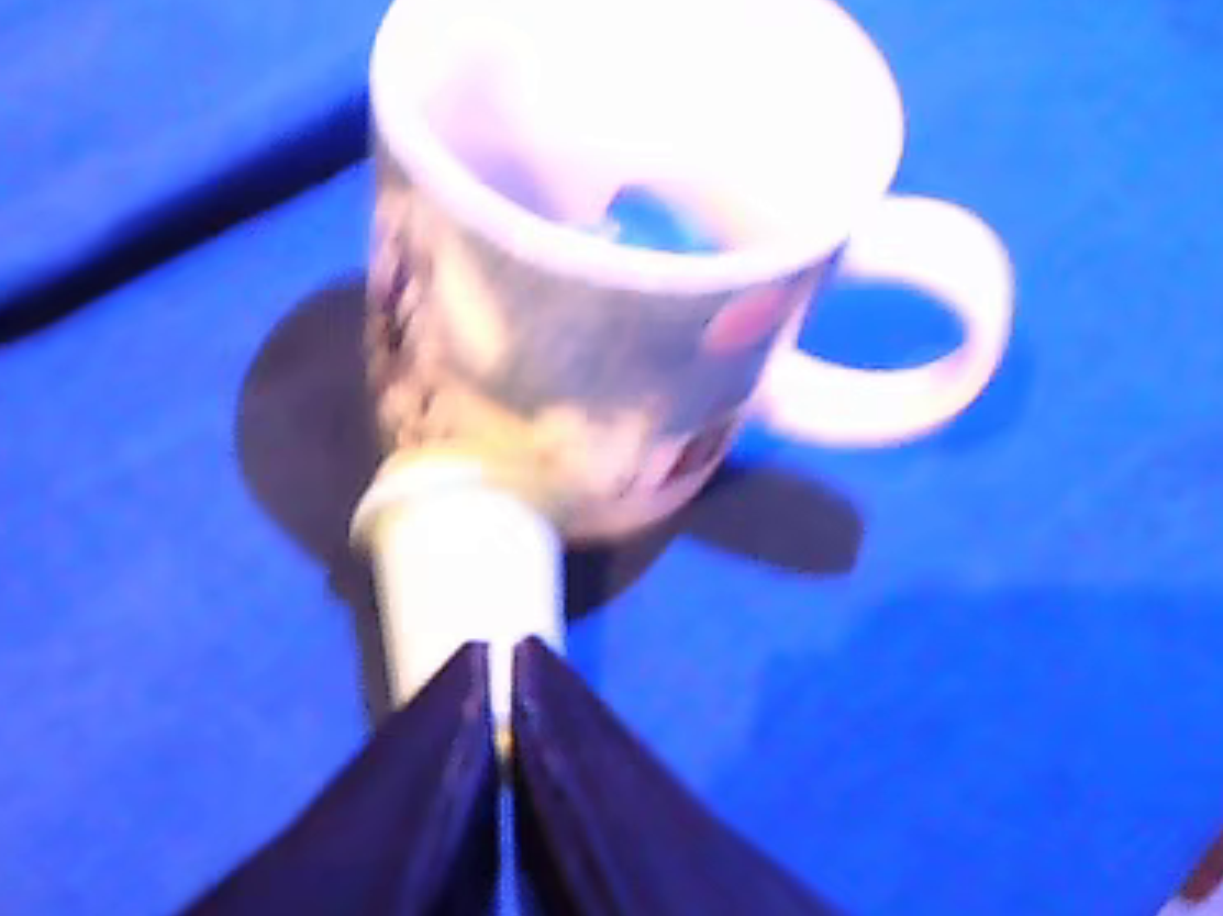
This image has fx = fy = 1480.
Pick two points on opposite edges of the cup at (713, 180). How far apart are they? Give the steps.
Real size: about 9.0 cm
Endpoints: (369, 295), (901, 118)
Size in pixels = sqrt((901 - 369)^2 + (295 - 118)^2) = 561 px
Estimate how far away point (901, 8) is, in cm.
37.5
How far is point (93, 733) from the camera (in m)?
0.24
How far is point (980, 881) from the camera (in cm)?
23.8
